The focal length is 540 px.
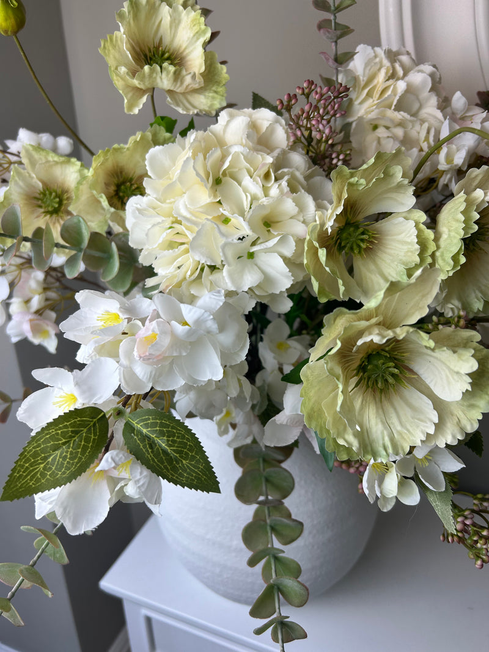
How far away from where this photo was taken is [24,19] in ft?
1.44

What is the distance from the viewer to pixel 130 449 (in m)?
0.34

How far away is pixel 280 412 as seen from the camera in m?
0.47

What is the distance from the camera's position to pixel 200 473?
1.15ft

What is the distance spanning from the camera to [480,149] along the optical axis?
44 cm

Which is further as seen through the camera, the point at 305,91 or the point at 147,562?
the point at 147,562

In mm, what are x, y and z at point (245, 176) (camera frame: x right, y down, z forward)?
(1, -100, 364)

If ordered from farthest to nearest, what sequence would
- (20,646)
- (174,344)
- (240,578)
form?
(20,646)
(240,578)
(174,344)

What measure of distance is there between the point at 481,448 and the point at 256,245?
0.25m

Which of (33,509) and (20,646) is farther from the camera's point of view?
(20,646)

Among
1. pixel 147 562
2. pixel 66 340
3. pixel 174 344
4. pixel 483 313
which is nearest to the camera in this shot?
pixel 174 344

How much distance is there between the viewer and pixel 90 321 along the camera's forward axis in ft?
1.15

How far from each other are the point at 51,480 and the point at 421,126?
383mm

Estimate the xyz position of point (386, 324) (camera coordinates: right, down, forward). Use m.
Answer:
(0.08, 0.00, 0.32)

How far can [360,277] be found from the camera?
369mm

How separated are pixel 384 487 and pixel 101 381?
0.22 m

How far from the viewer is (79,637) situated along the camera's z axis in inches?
40.4

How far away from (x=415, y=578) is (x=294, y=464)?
0.27 meters

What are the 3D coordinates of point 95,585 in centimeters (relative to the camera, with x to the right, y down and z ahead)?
(-29, 50, 105)

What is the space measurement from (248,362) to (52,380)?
0.21 metres

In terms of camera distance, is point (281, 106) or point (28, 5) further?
point (28, 5)

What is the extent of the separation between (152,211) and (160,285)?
5 cm

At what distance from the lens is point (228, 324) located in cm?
35
